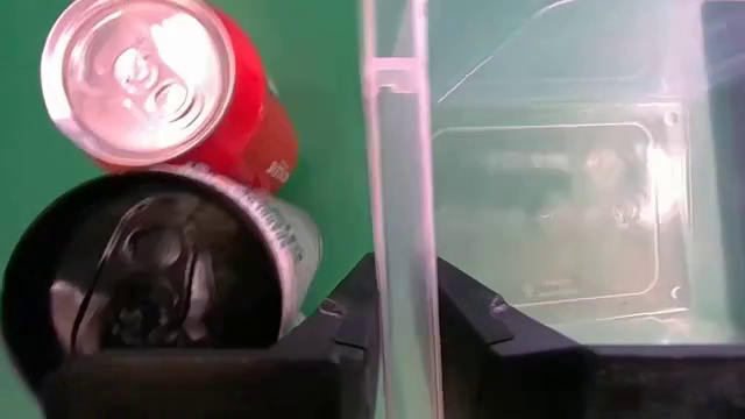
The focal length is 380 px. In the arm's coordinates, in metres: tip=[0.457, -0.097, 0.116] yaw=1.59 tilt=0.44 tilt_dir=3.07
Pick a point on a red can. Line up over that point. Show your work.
Red can: pixel (158, 97)
Spot straight below the gripper: (381, 255)
Error right in the picture ~ -0.074 m
Error up in the picture ~ 0.051 m
Picture right, in the arm's axes = (cos(yaw), sin(yaw)) = (cos(1.59), sin(1.59)) = (-0.019, 1.000)
Picture up, in the arm's axes = (-sin(yaw), cos(yaw)) = (-1.000, -0.019)
Move = error right * picture right + error up * picture up = -0.074 * (-0.019, 1.000) + 0.051 * (-1.000, -0.019) = (-0.050, -0.075) m
Goal = tip + move = (0.457, -0.097) + (-0.050, -0.075) = (0.407, -0.172) m
Length of the move = sqrt((-0.050)**2 + (-0.075)**2) = 0.090 m
Already lined up (within 0.02 m)? 0.090 >= 0.02, so no
